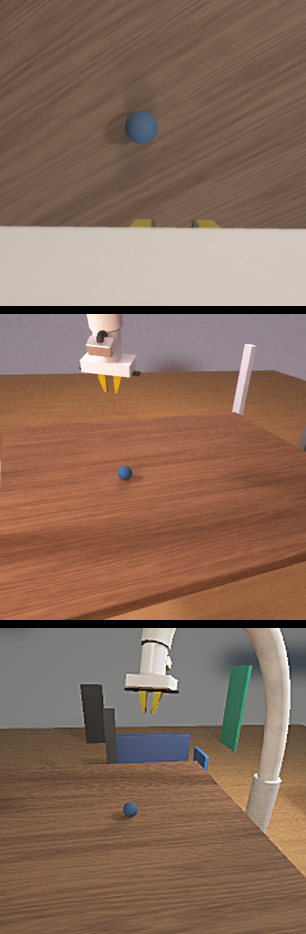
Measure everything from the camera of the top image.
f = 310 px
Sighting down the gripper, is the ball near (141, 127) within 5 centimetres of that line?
yes
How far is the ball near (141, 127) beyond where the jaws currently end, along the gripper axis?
about 9.0 inches
